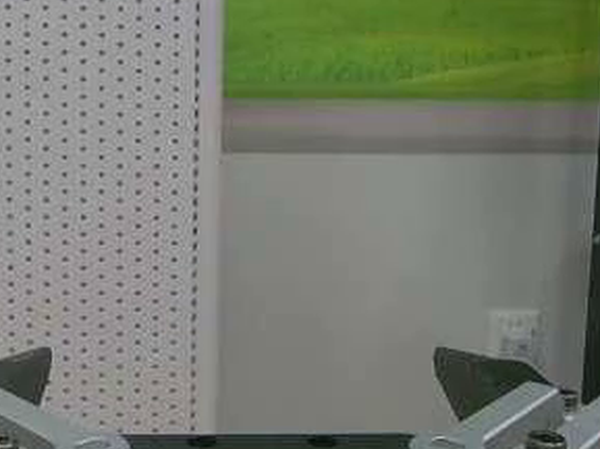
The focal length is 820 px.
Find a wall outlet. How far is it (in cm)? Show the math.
Position in the image: (515, 329)
Edges: (488, 339), (542, 339)
Apparent size = 542 - 488 = 54 px
Real size ≈ 9.1 cm
Distance from the camera = focal length × real size / apparent size = 820 × 9.1 / 54 = 138.2 cm
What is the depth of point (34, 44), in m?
0.743
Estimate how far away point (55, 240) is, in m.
0.764
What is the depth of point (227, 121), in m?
1.280
